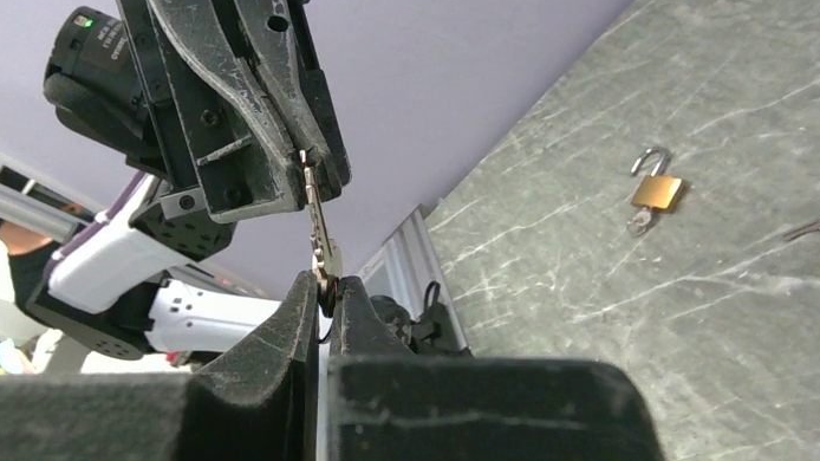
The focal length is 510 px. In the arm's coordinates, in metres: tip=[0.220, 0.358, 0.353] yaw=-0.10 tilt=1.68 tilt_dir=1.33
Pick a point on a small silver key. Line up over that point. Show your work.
Small silver key: at (796, 233)
Going straight down, the gripper lands: below the image
Offset right in the image ≈ 0.096 m
Offset up in the image ≈ 0.174 m
Image right, in the arm's axes = (cos(yaw), sin(yaw)) = (cos(-0.10), sin(-0.10)) = (0.995, -0.100)
Image up, in the arm's axes = (-sin(yaw), cos(yaw)) = (0.100, 0.995)
Move = offset right × image right + offset up × image up = 0.096 × (0.995, -0.100) + 0.174 × (0.100, 0.995) = (0.113, 0.164) m
New position = tip + move = (0.220, 0.358) + (0.113, 0.164) = (0.333, 0.522) m
Length of the move = √(0.113² + 0.164²) = 0.199 m
Lined up before the move (within 0.02 m)? 0.199 ≥ 0.02, so no
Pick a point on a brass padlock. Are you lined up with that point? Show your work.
Brass padlock: at (661, 187)
Going straight down, the gripper lands: below the image
Offset right in the image ≈ 0.046 m
Offset up in the image ≈ 0.273 m
Image right, in the arm's axes = (cos(yaw), sin(yaw)) = (cos(-0.10), sin(-0.10)) = (0.995, -0.100)
Image up, in the arm's axes = (-sin(yaw), cos(yaw)) = (0.100, 0.995)
Move = offset right × image right + offset up × image up = 0.046 × (0.995, -0.100) + 0.273 × (0.100, 0.995) = (0.073, 0.267) m
New position = tip + move = (0.220, 0.358) + (0.073, 0.267) = (0.293, 0.625) m
Length of the move = √(0.073² + 0.267²) = 0.277 m
Lined up (within 0.02 m)? 0.277 ≥ 0.02, so no
